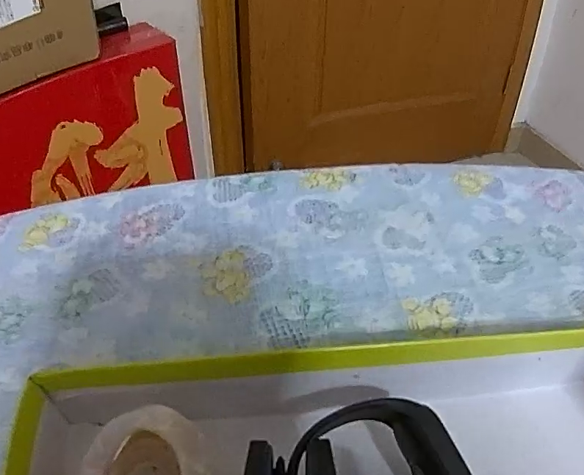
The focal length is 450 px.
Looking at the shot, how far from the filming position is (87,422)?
13.8cm

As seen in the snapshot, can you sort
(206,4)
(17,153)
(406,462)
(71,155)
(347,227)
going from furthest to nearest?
(206,4), (71,155), (17,153), (347,227), (406,462)

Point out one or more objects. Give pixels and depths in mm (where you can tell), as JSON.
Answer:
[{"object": "black band", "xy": [430, 472]}, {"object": "tray", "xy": [367, 352], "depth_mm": 135}]

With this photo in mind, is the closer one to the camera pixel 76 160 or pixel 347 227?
pixel 347 227

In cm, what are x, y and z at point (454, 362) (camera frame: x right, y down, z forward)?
(5.5, 4.0, 14.0)

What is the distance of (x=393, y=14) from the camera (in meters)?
0.84

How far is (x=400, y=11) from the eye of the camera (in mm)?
845

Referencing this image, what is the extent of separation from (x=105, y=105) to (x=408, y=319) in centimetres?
53.3

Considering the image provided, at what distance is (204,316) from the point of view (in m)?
0.18

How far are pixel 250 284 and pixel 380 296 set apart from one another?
57 millimetres

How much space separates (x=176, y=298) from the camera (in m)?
0.19

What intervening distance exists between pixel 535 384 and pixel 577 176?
205mm

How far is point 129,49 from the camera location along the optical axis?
55.4 centimetres

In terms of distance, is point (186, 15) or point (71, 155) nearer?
point (71, 155)

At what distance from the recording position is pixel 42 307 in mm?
187

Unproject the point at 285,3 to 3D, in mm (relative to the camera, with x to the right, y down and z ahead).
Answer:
(-10, -422, 730)

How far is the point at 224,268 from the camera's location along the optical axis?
8.01 inches

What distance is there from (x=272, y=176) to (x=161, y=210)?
65 mm
